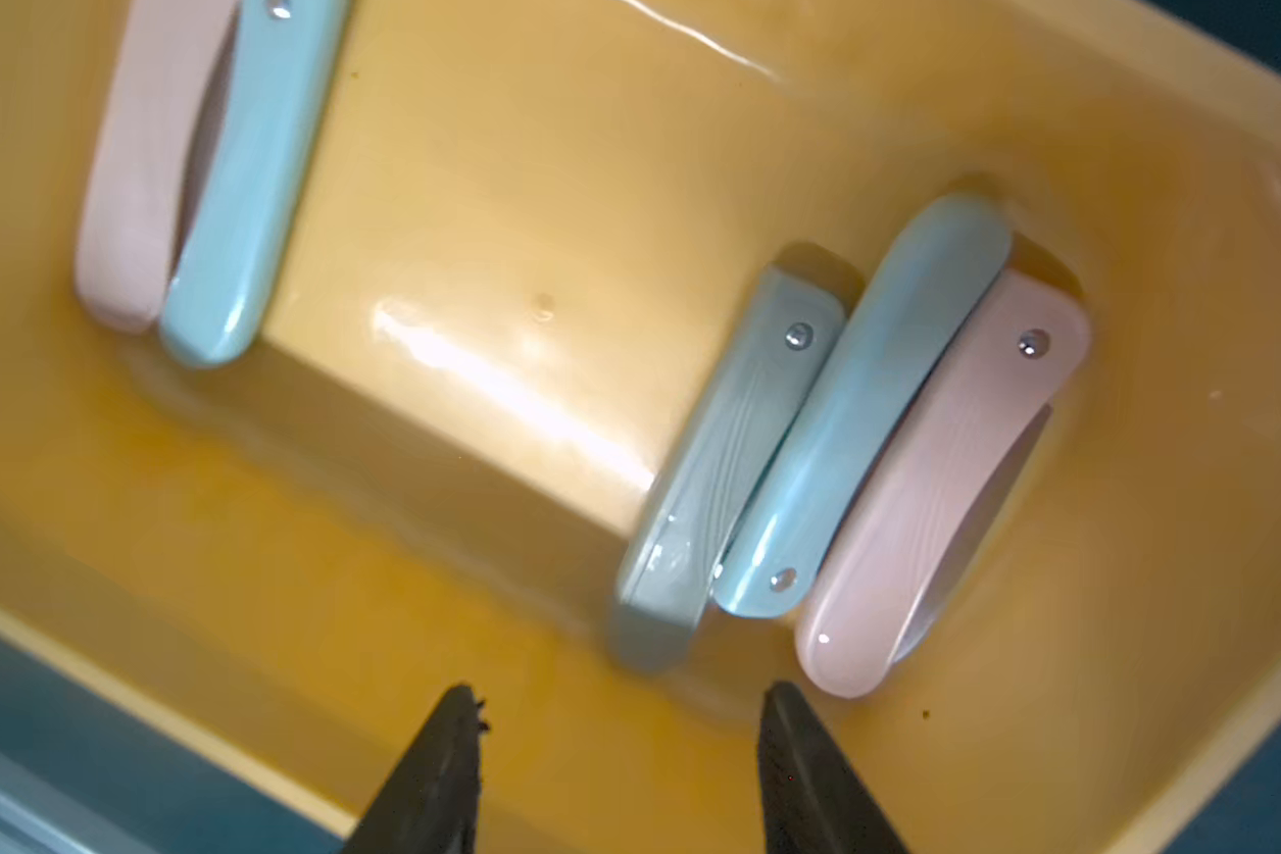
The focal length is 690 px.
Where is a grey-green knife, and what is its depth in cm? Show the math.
Position in the image: (722, 468)
Edges: (622, 664), (810, 278)
Size in the image = √((810 - 622)² + (664 - 278)²) = 429 px
Physical size ≈ 10.0 cm
Distance = focal length · physical size / size in the image = 690 · 10.0 / 429 = 16.1 cm
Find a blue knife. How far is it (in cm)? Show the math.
Position in the image: (248, 160)
Edges: (211, 150), (305, 174)
Size in the image = √((305 - 211)² + (174 - 150)²) = 97 px
Physical size ≈ 2.3 cm
Distance = focal length · physical size / size in the image = 690 · 2.3 / 97 = 16.4 cm
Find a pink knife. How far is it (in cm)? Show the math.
Position in the image: (160, 109)
Edges: (107, 94), (200, 118)
Size in the image = √((200 - 107)² + (118 - 94)²) = 96 px
Physical size ≈ 2.1 cm
Distance = focal length · physical size / size in the image = 690 · 2.1 / 96 = 15.1 cm
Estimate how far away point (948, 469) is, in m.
0.15
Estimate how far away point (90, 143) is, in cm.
15.7
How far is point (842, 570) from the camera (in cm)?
15.8
